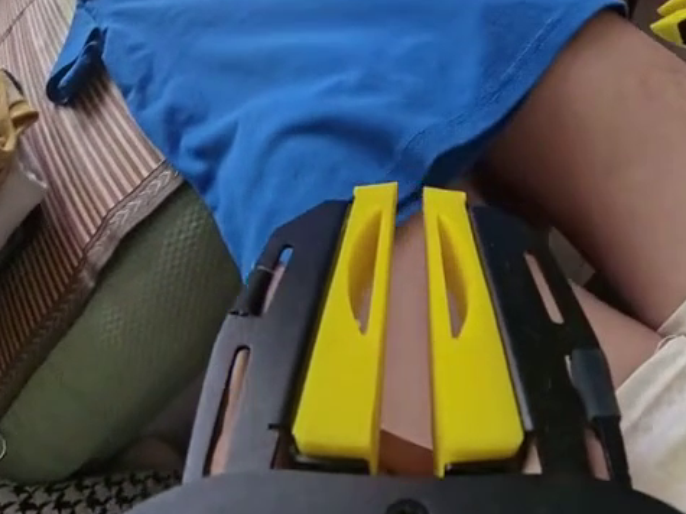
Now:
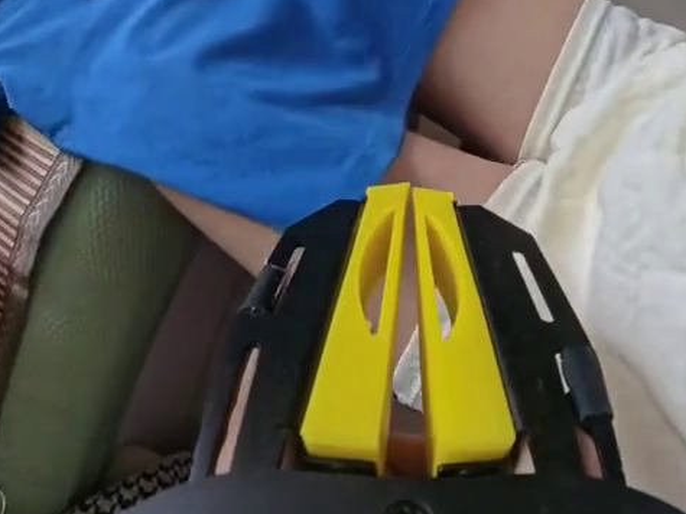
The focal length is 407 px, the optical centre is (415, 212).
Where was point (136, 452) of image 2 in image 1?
[156, 448]
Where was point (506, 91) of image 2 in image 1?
[679, 246]
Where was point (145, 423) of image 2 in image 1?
[179, 426]
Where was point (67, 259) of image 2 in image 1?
[142, 268]
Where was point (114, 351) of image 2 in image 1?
[164, 370]
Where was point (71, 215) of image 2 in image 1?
[159, 226]
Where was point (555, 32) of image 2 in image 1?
out of view
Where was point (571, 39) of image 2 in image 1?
out of view
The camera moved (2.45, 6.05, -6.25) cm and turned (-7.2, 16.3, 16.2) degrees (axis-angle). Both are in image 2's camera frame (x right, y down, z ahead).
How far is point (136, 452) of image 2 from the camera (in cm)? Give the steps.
In image 1: (156, 448)
Lens distortion: too large to triangulate
Depth ≈ 56.6 cm
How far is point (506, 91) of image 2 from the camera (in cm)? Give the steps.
In image 1: (679, 246)
Lens distortion: too large to triangulate
Depth ≈ 38.3 cm
